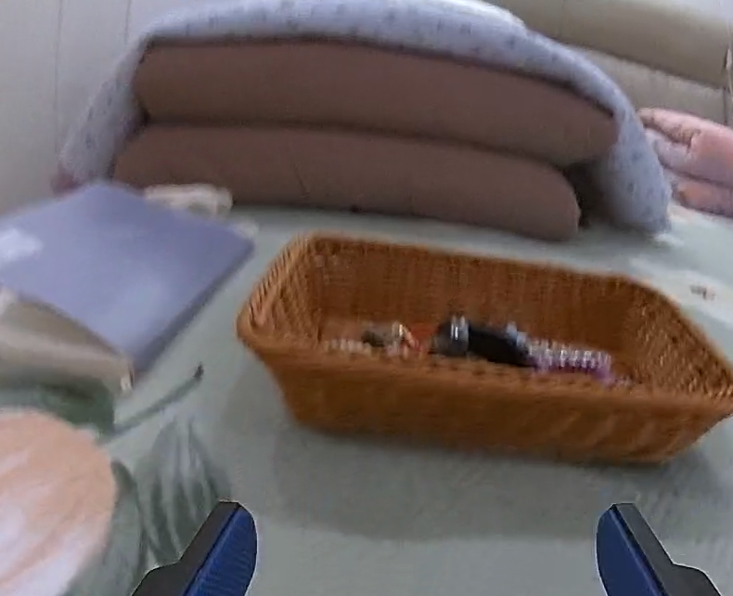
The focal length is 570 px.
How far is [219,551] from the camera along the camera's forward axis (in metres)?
0.094

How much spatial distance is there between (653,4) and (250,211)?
160.8 cm

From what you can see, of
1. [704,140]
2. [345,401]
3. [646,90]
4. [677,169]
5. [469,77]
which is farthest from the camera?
[646,90]

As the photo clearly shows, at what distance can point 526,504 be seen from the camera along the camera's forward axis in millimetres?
267

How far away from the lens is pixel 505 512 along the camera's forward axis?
0.262m

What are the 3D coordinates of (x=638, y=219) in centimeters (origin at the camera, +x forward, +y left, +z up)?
(79.4, -40.7, 12.7)

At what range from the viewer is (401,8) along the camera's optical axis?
0.649m

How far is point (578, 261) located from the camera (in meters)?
0.662

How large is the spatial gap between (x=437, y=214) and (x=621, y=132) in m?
0.286

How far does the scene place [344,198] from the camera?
2.292 feet

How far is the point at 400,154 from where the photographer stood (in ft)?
2.262

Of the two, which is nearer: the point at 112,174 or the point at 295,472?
the point at 295,472

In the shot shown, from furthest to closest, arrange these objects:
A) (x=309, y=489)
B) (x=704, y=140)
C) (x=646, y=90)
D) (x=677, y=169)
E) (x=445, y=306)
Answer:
1. (x=646, y=90)
2. (x=677, y=169)
3. (x=704, y=140)
4. (x=445, y=306)
5. (x=309, y=489)

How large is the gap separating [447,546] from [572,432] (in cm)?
9.4

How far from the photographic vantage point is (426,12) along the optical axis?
2.139ft

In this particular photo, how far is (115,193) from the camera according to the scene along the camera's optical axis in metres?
0.525

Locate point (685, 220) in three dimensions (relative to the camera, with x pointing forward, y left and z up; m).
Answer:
(1.047, -0.649, 0.175)

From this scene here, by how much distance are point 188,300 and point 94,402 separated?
0.413 ft

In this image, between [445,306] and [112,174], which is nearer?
[445,306]

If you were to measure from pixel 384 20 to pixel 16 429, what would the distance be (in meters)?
0.591

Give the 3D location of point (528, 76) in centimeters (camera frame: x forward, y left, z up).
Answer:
(68.8, -20.2, 29.3)

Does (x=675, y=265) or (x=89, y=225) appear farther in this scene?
(x=675, y=265)
